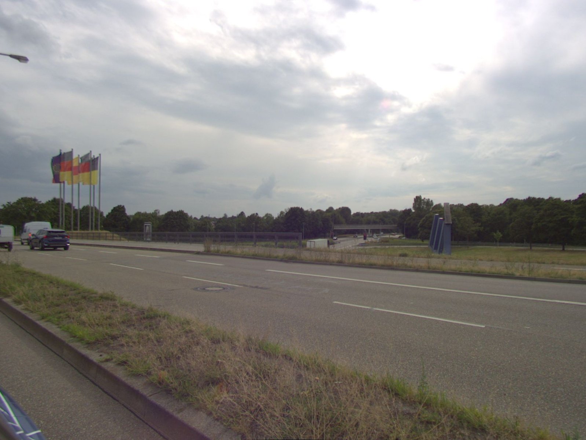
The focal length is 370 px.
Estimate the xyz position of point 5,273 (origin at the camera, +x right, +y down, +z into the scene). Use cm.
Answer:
(-754, 136, 959)

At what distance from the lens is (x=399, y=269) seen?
50.3ft

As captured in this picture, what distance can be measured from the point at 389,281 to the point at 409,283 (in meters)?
0.76

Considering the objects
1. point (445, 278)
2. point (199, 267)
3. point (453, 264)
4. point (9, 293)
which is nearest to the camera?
point (9, 293)

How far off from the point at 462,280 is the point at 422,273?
6.73ft

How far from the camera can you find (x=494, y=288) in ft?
34.7

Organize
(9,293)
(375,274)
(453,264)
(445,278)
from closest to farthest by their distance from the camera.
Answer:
(9,293) < (445,278) < (375,274) < (453,264)

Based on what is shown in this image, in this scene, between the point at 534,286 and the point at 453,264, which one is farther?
the point at 453,264

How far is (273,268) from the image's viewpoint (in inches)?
638

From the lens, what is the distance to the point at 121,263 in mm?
17373

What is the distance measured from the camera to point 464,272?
553 inches

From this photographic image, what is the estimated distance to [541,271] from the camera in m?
13.8

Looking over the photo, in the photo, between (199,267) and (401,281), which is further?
(199,267)

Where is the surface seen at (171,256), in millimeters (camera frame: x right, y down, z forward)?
(-7762, 2285, 23398)

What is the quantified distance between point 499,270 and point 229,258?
45.6ft

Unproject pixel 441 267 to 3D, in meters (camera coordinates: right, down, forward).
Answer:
(6.03, 1.86, 14.80)

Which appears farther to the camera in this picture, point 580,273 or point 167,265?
point 167,265

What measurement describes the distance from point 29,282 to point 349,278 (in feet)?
29.9

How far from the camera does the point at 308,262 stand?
1820cm

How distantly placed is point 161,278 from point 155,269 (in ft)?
11.8

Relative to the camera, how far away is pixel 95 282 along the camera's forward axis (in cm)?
1048

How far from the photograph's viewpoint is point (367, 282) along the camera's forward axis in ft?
38.3

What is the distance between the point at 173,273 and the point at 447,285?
946 centimetres
